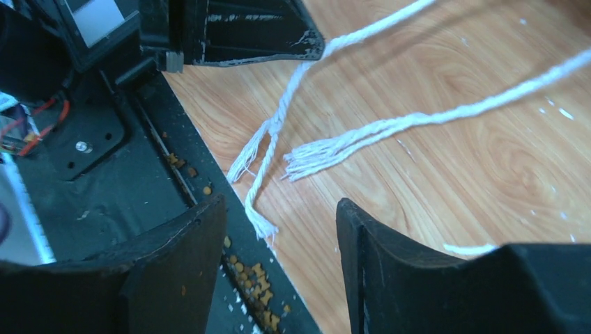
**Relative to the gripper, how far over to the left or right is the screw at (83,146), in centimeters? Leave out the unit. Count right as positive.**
-16.9

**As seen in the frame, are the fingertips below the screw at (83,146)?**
yes

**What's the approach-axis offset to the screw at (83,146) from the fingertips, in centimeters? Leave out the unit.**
8.8

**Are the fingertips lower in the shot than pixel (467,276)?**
no

